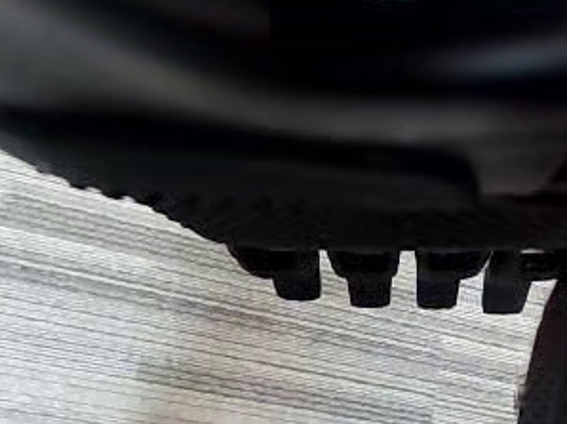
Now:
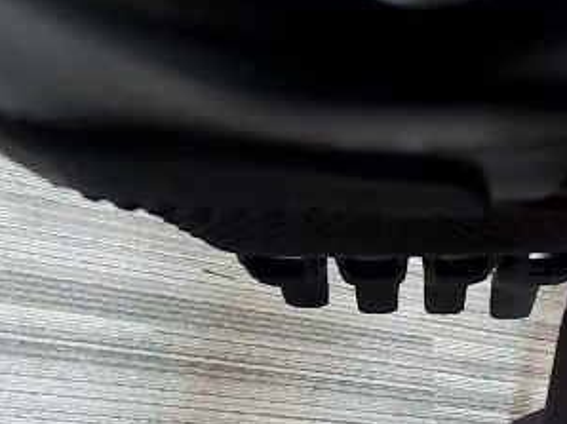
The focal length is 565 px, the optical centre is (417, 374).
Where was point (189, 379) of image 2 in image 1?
[186, 319]
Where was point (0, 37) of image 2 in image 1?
on the gripper
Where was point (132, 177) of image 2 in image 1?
on the gripper
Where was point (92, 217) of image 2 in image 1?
hidden
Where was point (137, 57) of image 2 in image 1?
on the gripper
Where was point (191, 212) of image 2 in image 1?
on the gripper
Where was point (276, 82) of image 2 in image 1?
on the gripper
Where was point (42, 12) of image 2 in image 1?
on the gripper
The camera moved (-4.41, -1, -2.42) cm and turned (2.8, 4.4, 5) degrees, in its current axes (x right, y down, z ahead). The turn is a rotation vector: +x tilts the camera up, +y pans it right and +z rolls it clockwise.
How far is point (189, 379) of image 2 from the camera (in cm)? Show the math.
Same point in image 1: (186, 319)
Lens distortion: small
Corrected for the turn = (186, 319) rotated by (-2.8, -4.4, -5) degrees = (131, 368)
Parallax in x = 131 - 189 = -58 px
Pixels from centre = 131 - 417 = -286 px
Depth = (focal length * move right - pixels from centre * move ahead) / parallax = (565 * (-4.41) - (-286) * (-2.42)) / (-58) = (-2491.65 - 692.12) / (-58) = -3183.77 / (-58) = 54.9 cm
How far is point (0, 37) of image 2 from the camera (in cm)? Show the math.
Same point in image 1: it moves with the camera, so can't triangulate
Estimated depth: about 4.5 cm
